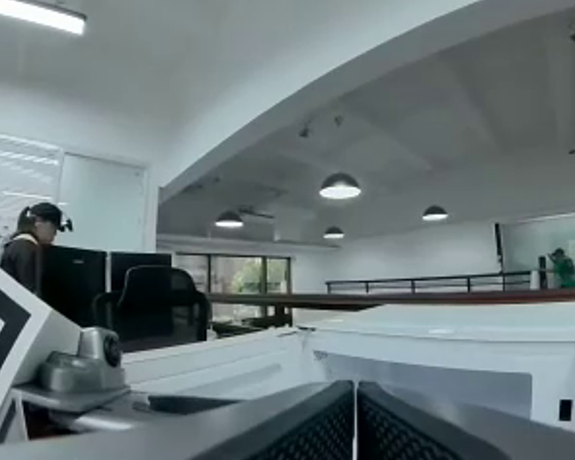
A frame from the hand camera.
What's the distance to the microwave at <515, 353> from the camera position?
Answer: 0.201 m
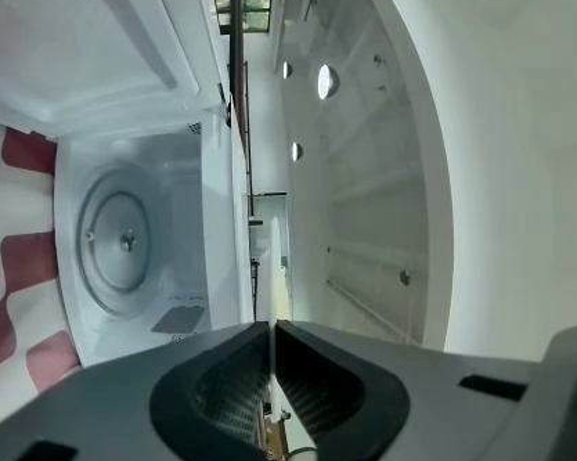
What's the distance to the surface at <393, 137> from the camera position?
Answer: 3.058 m
